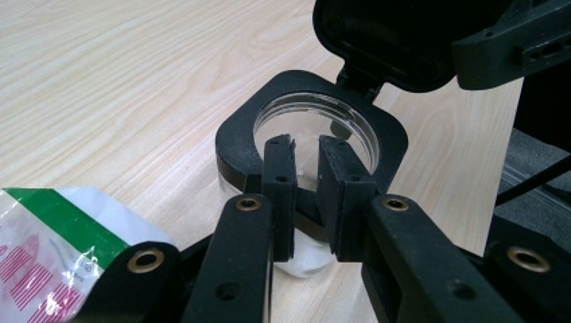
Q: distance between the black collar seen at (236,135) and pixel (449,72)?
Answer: 9.7cm.
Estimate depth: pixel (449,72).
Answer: 12.8cm.
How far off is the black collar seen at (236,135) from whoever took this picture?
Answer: 12.4cm.
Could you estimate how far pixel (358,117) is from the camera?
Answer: 13.8cm.
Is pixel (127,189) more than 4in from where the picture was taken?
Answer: Yes.
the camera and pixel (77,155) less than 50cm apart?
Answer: Yes.
